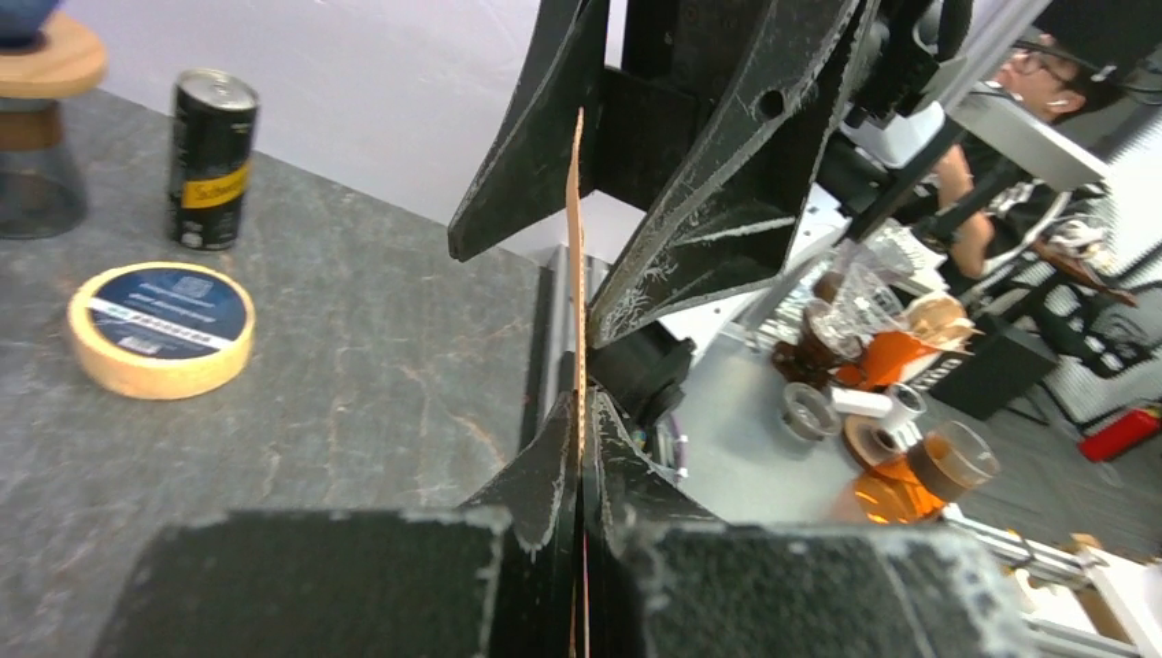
The longest visible dimension of the black can is 14.8cm.
The Euclidean distance from the black can @ (x=215, y=99) to the tape roll @ (x=159, y=321) measures 16.9cm.
